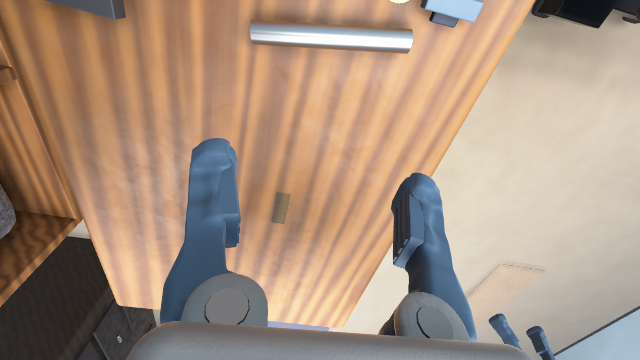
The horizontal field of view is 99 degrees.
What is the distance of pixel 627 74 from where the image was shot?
1.122 metres

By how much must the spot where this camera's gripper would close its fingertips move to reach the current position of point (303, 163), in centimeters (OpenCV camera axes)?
(-2.6, -2.4, 31.5)

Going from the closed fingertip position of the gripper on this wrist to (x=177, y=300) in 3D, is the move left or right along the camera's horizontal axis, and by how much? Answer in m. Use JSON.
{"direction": "left", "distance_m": 0.032}

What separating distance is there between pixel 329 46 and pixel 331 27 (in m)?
0.019

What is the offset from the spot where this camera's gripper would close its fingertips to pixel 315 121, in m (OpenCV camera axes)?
(-0.006, -0.082, 0.272)

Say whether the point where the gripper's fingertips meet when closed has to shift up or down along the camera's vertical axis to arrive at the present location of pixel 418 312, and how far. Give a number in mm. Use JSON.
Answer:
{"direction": "down", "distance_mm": 35}

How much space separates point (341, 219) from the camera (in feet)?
1.686

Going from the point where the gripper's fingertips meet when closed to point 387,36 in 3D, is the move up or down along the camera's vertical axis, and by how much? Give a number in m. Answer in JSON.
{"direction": "up", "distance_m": 0.158}

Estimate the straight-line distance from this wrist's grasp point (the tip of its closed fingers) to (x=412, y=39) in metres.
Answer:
0.263

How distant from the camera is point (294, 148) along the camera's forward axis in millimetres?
421

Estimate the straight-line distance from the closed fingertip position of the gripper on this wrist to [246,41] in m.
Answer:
0.280

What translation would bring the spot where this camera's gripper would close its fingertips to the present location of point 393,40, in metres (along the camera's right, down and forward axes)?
(0.082, -0.154, 0.185)

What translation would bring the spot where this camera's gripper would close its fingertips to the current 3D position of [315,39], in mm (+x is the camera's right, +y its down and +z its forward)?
(-5, -155, 184)

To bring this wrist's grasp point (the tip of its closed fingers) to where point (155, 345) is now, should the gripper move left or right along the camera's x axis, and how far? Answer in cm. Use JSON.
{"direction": "left", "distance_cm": 2.4}

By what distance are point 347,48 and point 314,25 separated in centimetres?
4.4

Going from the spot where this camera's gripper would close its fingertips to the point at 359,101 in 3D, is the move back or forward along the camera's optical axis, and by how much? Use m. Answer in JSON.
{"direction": "forward", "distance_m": 0.254}

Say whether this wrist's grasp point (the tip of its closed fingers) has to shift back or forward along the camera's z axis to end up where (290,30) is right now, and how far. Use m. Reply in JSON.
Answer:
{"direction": "forward", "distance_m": 0.180}

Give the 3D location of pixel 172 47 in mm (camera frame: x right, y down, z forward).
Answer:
(-179, -161, 335)

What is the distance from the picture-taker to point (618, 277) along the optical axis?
198.6cm

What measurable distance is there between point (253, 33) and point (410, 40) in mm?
174
